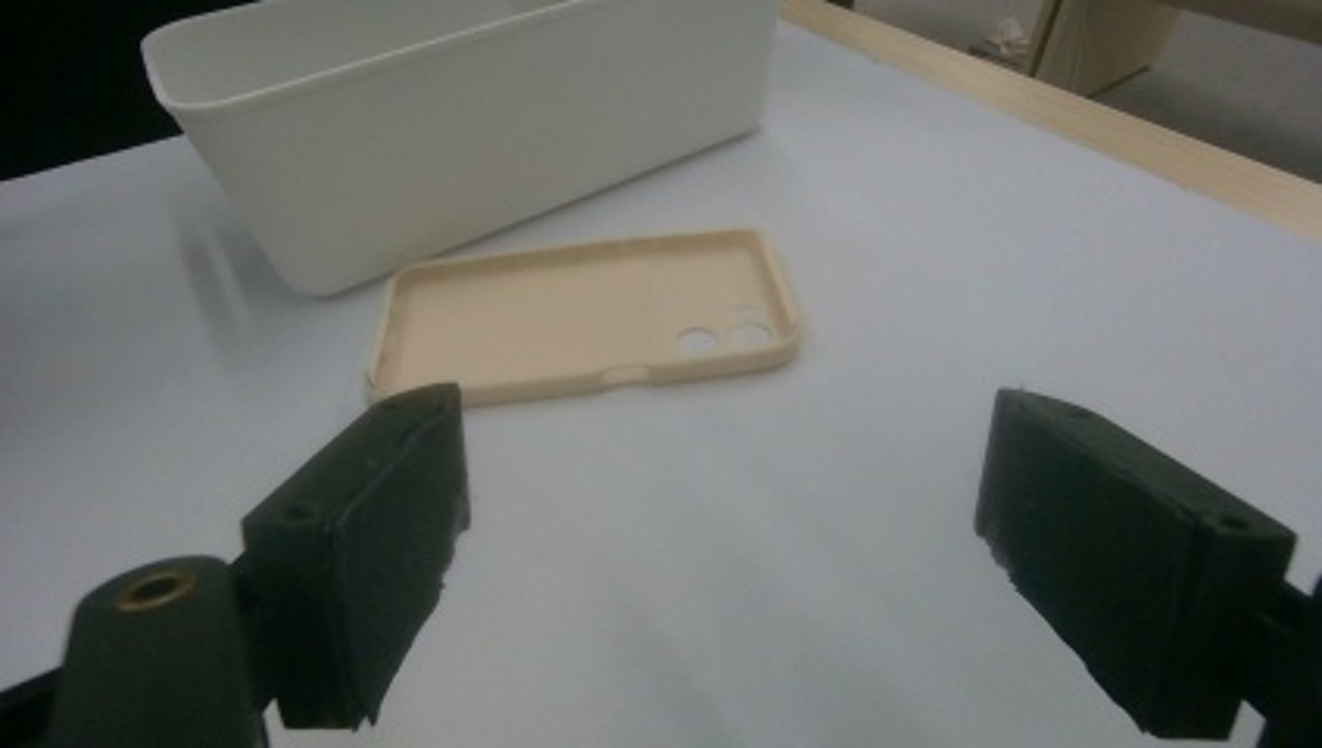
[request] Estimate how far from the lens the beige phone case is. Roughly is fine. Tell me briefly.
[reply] About 11in.
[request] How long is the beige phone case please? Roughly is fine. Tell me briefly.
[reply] Roughly 7in.
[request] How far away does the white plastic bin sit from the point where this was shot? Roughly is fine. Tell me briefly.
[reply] Approximately 10in.
